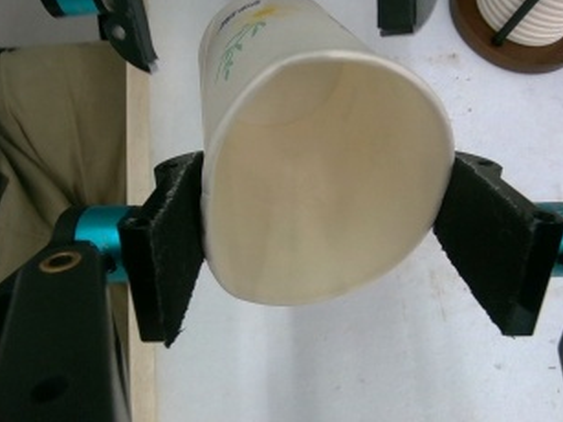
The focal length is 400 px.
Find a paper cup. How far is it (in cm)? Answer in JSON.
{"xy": [331, 144], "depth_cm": 13.3}
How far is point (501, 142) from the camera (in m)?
0.267
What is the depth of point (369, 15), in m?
0.285
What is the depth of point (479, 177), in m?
0.086
